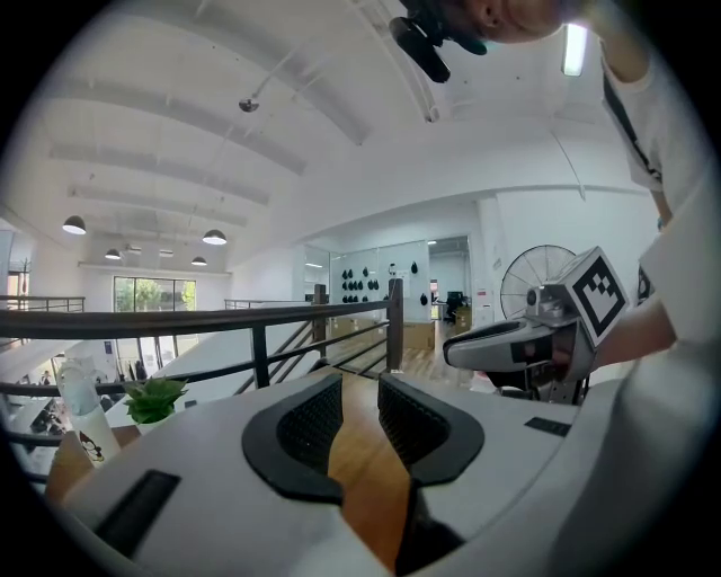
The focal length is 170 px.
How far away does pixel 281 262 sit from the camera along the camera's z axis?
12.338ft

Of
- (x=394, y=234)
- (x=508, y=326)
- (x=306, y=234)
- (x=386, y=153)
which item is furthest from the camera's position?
(x=394, y=234)

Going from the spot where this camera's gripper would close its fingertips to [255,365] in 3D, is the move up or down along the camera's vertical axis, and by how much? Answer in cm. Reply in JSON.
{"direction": "down", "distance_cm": 27.7}

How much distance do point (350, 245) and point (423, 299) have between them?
8.153ft

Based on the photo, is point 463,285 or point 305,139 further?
point 463,285

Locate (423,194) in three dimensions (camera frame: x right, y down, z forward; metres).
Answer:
(0.757, -1.183, 1.876)

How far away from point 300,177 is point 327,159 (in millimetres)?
823

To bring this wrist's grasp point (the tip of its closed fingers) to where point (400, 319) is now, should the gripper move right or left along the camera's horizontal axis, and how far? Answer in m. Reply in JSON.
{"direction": "right", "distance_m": 0.481}

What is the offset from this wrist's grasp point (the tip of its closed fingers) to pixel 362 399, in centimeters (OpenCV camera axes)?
(-0.6, 31.9, 41.1)

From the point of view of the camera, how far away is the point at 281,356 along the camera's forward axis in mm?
758

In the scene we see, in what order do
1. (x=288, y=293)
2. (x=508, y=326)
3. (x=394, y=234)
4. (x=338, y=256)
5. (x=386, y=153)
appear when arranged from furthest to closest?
(x=338, y=256) → (x=394, y=234) → (x=288, y=293) → (x=386, y=153) → (x=508, y=326)

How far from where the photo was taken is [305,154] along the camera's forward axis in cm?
276.8

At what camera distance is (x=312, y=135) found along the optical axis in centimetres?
230.6

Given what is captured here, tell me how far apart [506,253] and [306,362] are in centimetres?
314.8

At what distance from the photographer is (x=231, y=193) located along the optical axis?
10.492 ft

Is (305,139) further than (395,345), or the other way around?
(305,139)

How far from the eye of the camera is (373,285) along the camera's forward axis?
448.5 centimetres

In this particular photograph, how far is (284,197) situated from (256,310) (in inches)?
154.65

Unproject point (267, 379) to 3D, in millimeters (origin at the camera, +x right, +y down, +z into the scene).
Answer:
(-432, 411, 674)

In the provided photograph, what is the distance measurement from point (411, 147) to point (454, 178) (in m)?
0.850

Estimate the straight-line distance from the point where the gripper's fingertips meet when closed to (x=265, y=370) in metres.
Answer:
0.778

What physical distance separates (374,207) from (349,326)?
120.30 inches

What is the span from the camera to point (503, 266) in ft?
5.571

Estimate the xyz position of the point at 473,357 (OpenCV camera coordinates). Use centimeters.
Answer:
(10.3, 6.3, 13.5)

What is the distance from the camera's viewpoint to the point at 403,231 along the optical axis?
4.016 metres

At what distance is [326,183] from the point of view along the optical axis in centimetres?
278.9
